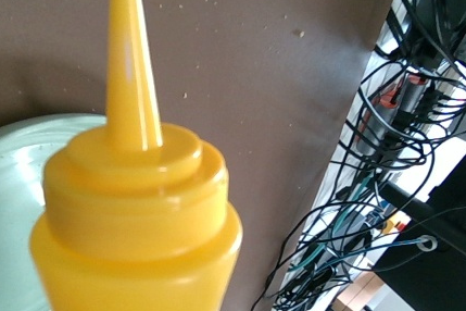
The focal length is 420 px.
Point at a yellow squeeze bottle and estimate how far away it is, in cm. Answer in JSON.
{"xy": [137, 234], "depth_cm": 7.2}
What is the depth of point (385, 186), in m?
0.831
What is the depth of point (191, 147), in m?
0.079
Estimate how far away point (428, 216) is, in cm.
78.5
